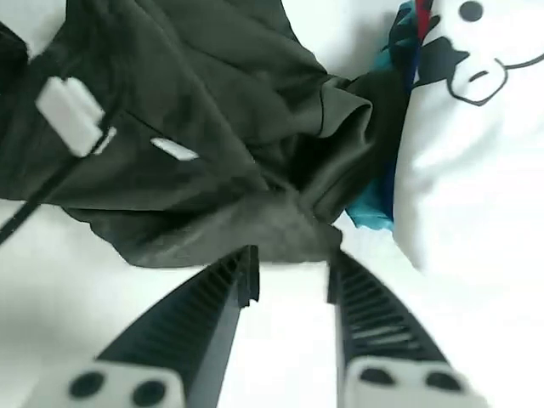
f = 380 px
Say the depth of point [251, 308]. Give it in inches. It's 10.2 inches away.
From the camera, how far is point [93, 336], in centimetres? I'd say 25.1 centimetres.
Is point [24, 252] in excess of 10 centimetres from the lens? yes
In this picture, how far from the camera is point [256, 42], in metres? Point [256, 42] sits about 0.226 metres away.
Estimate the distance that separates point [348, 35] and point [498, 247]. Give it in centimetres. Best guess: 15.6 centimetres.
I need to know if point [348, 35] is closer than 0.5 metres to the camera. yes
